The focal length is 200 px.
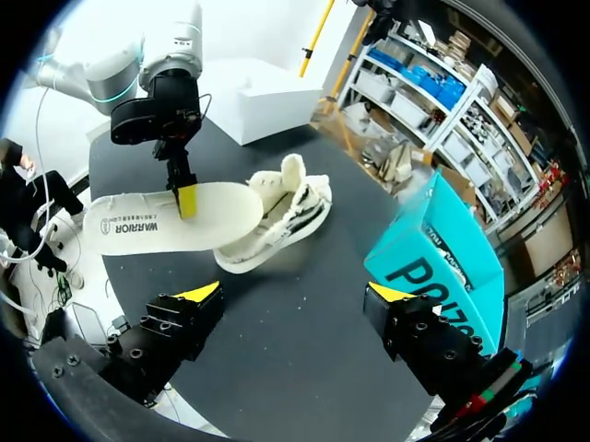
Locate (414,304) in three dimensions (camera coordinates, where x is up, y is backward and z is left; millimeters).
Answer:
(-41, -75, -57)

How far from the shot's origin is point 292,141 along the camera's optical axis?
0.534m

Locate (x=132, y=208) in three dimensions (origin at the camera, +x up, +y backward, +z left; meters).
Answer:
(0.011, -0.155, 0.176)

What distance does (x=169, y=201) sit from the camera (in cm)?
18.8

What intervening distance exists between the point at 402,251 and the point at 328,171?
0.295 metres

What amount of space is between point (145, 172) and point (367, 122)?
97.73 inches

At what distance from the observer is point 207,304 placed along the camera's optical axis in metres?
0.081

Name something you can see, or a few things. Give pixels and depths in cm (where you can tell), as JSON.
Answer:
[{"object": "teal shoebox", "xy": [442, 267], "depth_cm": 23.8}, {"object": "shoe", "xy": [282, 208]}, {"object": "insole", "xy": [158, 222], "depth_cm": 17.5}]

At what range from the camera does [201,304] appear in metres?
0.075

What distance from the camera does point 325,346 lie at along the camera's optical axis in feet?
0.875

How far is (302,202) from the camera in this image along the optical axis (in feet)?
0.972

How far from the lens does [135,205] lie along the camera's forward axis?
0.158 meters

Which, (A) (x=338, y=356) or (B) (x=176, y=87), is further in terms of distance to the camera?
(A) (x=338, y=356)

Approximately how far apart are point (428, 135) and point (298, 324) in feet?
7.383

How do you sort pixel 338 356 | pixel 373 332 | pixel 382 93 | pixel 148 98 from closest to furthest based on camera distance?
1. pixel 148 98
2. pixel 338 356
3. pixel 373 332
4. pixel 382 93

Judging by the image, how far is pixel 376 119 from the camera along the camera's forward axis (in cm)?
201.8

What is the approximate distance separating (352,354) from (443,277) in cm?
20.1

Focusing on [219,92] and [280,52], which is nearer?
[219,92]
